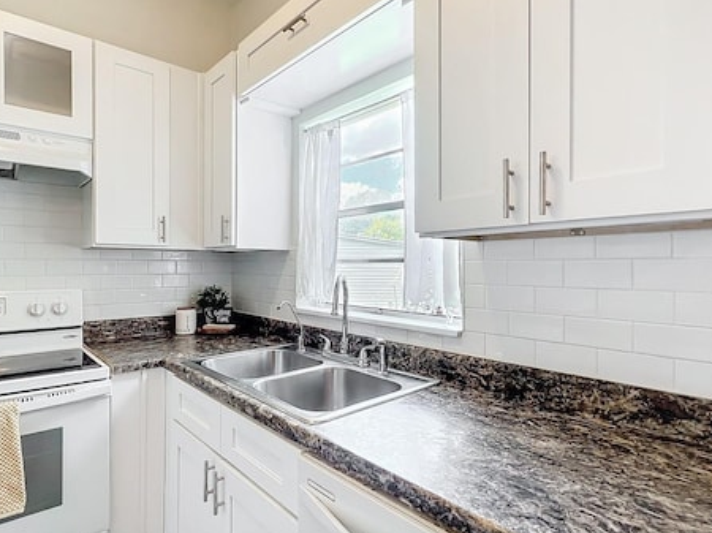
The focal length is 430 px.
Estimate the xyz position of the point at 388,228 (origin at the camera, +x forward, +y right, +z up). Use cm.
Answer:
(192, 14, 17)

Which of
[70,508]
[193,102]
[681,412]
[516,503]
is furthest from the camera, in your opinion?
[193,102]

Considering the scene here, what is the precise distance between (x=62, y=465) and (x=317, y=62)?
5.80 ft

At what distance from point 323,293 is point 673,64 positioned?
161 centimetres

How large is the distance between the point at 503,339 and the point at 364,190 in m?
0.96

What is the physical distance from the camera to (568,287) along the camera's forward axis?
1254 millimetres

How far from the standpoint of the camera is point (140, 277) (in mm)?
2350

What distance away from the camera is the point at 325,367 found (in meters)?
1.72

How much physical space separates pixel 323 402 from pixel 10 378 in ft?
3.62

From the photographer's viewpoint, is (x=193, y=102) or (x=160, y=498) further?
(x=193, y=102)

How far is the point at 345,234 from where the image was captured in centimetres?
209

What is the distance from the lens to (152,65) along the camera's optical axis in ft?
6.87

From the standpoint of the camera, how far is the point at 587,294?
3.99 ft

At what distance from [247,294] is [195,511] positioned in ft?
4.26

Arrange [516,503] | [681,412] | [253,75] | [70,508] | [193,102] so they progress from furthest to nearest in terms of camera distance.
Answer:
[193,102]
[253,75]
[70,508]
[681,412]
[516,503]

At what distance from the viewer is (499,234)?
4.02 feet

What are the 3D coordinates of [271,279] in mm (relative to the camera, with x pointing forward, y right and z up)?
(2445, -495, -73)

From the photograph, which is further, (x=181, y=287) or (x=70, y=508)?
(x=181, y=287)

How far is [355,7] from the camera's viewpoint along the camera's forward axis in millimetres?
1366

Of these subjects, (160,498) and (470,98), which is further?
(160,498)

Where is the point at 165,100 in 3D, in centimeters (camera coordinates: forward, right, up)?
(214, -98, 85)

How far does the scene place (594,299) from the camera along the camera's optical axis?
47.4 inches

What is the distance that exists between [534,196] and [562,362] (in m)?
0.55
